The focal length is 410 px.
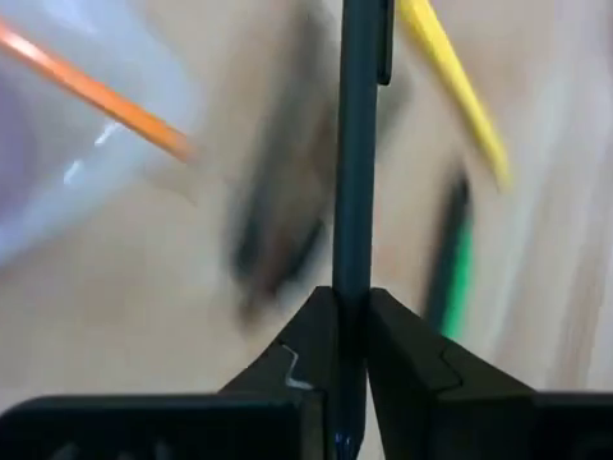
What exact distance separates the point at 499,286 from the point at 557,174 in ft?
0.293

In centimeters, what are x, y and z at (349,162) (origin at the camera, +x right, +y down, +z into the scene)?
(1.0, -1.6, 9.8)

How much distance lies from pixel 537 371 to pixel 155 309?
209mm

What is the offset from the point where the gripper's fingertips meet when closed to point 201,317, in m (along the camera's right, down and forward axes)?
(-0.056, 0.016, 0.064)

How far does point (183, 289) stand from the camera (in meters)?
0.172

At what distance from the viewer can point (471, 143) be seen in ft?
0.780

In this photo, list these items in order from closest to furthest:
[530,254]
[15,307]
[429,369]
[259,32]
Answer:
[429,369], [15,307], [259,32], [530,254]

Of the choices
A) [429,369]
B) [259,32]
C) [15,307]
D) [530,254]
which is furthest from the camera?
[530,254]

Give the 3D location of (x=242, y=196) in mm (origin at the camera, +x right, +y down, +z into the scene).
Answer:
(-29, -15, 186)

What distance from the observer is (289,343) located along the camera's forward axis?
0.074 m

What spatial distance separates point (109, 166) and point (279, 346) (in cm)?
13.1

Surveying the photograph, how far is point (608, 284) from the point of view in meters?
0.263

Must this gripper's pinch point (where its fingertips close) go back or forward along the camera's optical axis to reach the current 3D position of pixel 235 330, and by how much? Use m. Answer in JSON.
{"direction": "forward", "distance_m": 0.068}

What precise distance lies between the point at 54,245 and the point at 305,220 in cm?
10.3

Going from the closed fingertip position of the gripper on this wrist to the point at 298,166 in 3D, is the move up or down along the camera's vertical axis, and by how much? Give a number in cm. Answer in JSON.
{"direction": "up", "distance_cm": 5.0}

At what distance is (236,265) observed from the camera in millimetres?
181

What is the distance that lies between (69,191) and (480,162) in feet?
0.687

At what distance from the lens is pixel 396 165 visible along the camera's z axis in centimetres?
21.8

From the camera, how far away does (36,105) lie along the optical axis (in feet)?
0.528

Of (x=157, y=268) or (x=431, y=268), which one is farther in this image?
(x=431, y=268)

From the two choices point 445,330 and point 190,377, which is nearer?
point 190,377

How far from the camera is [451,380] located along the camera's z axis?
6.0cm

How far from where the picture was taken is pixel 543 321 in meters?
0.239

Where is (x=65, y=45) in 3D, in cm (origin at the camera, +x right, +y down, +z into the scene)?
(-9.8, -7.5, 16.9)

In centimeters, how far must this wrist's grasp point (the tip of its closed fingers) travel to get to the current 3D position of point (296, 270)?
8.2

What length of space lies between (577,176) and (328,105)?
0.586 ft
